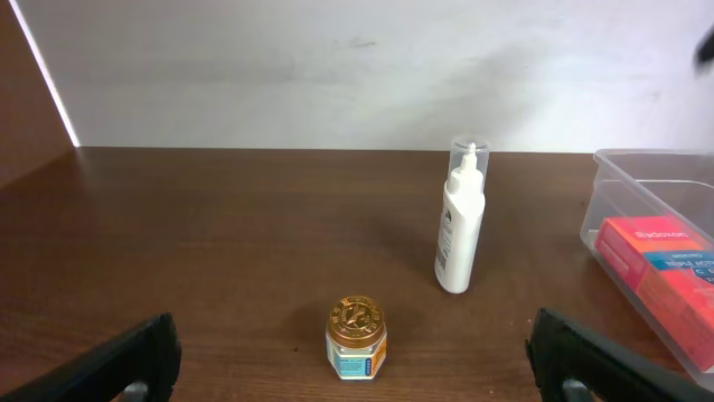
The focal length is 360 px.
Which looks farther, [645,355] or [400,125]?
[400,125]

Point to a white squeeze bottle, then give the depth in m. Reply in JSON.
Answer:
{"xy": [462, 227], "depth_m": 0.300}

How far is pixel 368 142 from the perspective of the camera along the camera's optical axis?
63.3 centimetres

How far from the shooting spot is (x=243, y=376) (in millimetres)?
272

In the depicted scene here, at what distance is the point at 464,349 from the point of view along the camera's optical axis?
289 mm

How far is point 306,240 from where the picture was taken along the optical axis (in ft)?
1.368

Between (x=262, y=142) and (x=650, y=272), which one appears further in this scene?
(x=262, y=142)

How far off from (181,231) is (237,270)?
0.114 meters

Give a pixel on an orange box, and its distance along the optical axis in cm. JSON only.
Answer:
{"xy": [665, 273], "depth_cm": 29.7}

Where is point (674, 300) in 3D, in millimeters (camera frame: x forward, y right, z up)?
(289, 257, -81)

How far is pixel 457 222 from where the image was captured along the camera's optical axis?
30.0 centimetres

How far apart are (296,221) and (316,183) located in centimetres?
10.2

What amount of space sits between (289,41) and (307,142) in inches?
6.51

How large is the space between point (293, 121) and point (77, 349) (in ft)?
1.425

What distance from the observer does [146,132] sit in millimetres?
655

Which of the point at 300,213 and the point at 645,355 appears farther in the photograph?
the point at 300,213

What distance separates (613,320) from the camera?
0.311 m

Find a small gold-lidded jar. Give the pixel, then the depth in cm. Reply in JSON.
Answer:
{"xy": [357, 334], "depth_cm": 24.7}

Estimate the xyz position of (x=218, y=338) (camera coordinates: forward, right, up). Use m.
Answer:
(0.301, -0.115, -0.114)

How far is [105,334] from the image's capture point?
0.307m
